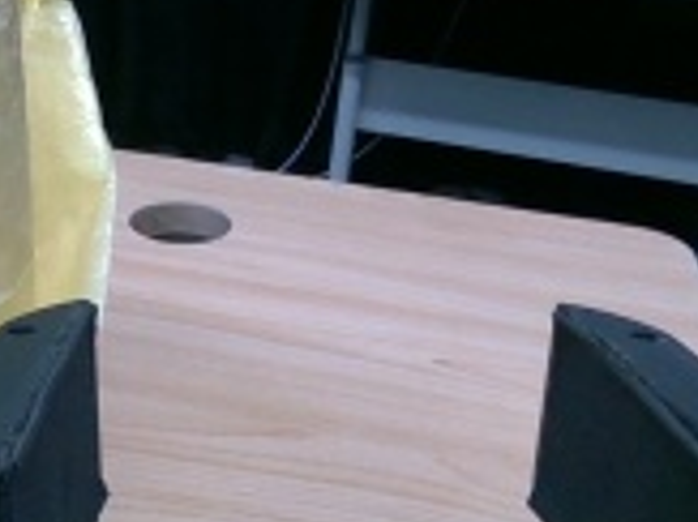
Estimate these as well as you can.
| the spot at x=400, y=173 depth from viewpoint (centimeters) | 215 |
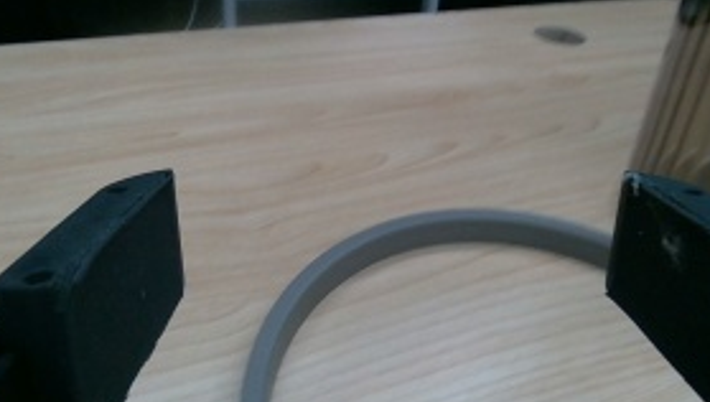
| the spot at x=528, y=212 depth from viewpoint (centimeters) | 30 |
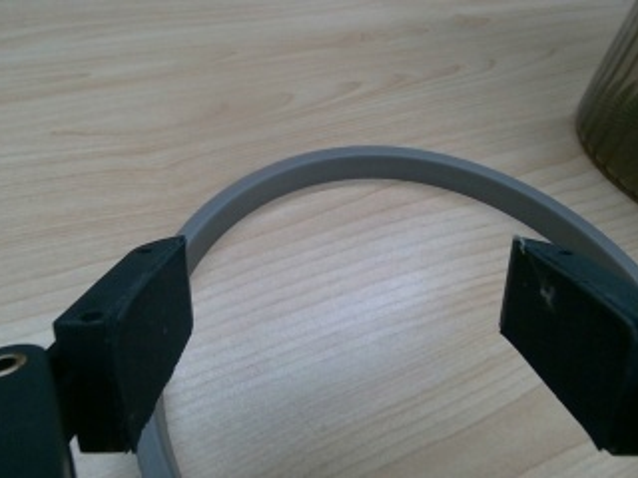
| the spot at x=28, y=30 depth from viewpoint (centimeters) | 30 |
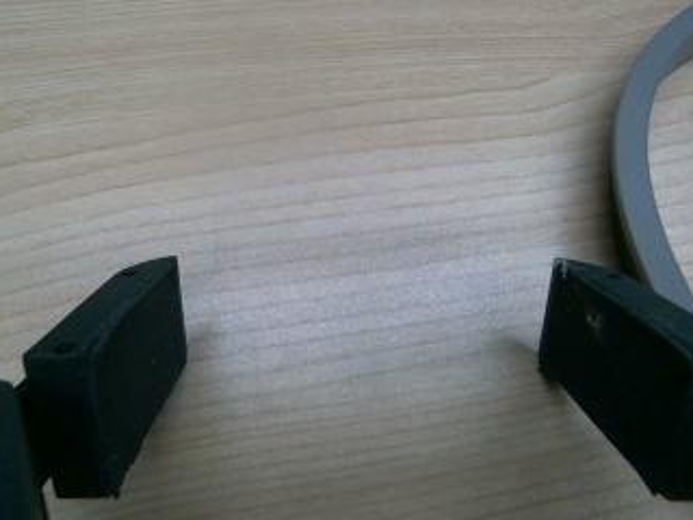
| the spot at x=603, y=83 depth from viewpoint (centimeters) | 15 |
